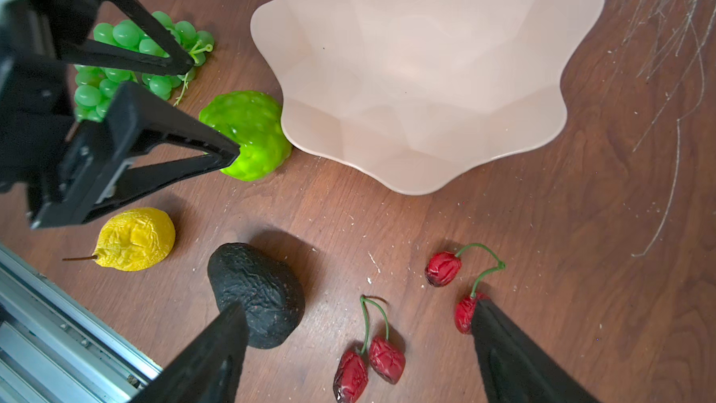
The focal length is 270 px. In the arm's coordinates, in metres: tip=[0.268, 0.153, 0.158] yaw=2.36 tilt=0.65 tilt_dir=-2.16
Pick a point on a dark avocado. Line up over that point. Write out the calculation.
Dark avocado: pixel (253, 280)
Where the gripper would land: (381, 250)
Error right in the picture: about -0.096 m
Error up in the picture: about -0.016 m
Picture right, in the arm's axes = (cos(yaw), sin(yaw)) = (cos(2.36), sin(2.36)) = (-0.710, 0.704)
Picture up, in the arm's axes = (-sin(yaw), cos(yaw)) = (-0.704, -0.710)
Move = error right * picture right + error up * picture up = -0.096 * (-0.710, 0.704) + (-0.016) * (-0.704, -0.710) = (0.079, -0.056) m
New position = tip + move = (0.268, 0.153) + (0.079, -0.056) = (0.347, 0.097) m
Length of the move = sqrt(0.079^2 + (-0.056)^2) = 0.097 m
Already lined up (within 0.02 m)? 0.097 >= 0.02, so no
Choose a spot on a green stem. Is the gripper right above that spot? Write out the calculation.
Green stem: pixel (461, 252)
Where the gripper would land: (381, 250)
Error right in the picture: about 0.065 m
Error up in the picture: about 0.003 m
Picture right, in the arm's axes = (cos(yaw), sin(yaw)) = (cos(2.36), sin(2.36)) = (-0.710, 0.704)
Picture up, in the arm's axes = (-sin(yaw), cos(yaw)) = (-0.704, -0.710)
Move = error right * picture right + error up * picture up = 0.065 * (-0.710, 0.704) + 0.003 * (-0.704, -0.710) = (-0.048, 0.044) m
New position = tip + move = (0.268, 0.153) + (-0.048, 0.044) = (0.220, 0.197) m
Length of the move = sqrt((-0.048)^2 + 0.044^2) = 0.065 m
Lined up (within 0.02 m)? 0.065 >= 0.02, so no
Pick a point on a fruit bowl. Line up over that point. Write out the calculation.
Fruit bowl: pixel (419, 36)
Where the gripper would land: (381, 250)
Error right in the picture: about 0.040 m
Error up in the picture: about 0.190 m
Picture right, in the arm's axes = (cos(yaw), sin(yaw)) = (cos(2.36), sin(2.36)) = (-0.710, 0.704)
Picture up, in the arm's axes = (-sin(yaw), cos(yaw)) = (-0.704, -0.710)
Move = error right * picture right + error up * picture up = 0.040 * (-0.710, 0.704) + 0.190 * (-0.704, -0.710) = (-0.162, -0.107) m
New position = tip + move = (0.268, 0.153) + (-0.162, -0.107) = (0.106, 0.046) m
Length of the move = sqrt((-0.162)^2 + (-0.107)^2) = 0.194 m
Already lined up (within 0.02 m)? 0.194 >= 0.02, so no
